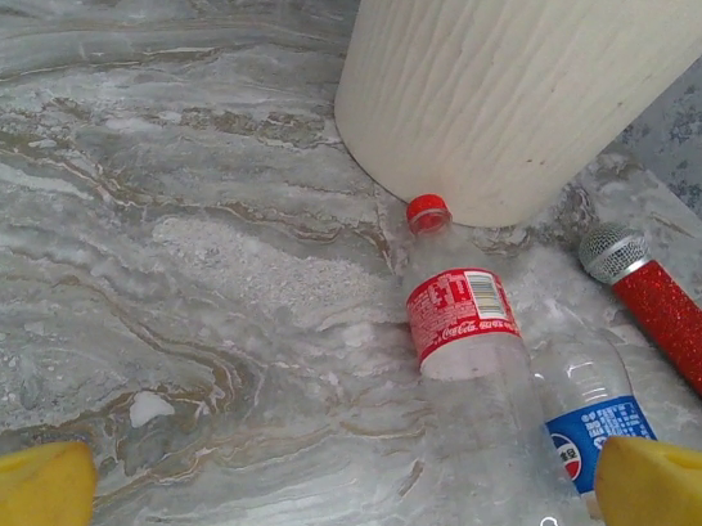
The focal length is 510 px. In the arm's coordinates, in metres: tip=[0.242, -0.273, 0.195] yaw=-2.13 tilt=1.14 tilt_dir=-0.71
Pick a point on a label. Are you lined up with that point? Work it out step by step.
Label: at (579, 432)
Spot straight below the gripper: below the image
Error right in the image ≈ 0.182 m
Error up in the image ≈ 0.077 m
Image right, in the arm's axes = (cos(yaw), sin(yaw)) = (cos(-2.13), sin(-2.13)) = (-0.531, -0.848)
Image up, in the arm's axes = (-sin(yaw), cos(yaw)) = (0.848, -0.531)
Move = error right · image right + error up · image up = 0.182 · (-0.531, -0.848) + 0.077 · (0.848, -0.531) = (-0.031, -0.195) m
Target = tip + move = (0.242, -0.273) + (-0.031, -0.195) = (0.211, -0.468) m
Distance to move = √((-0.031)² + (-0.195)²) = 0.197 m
Lined up (within 0.02 m)? 0.197 ≥ 0.02, so no
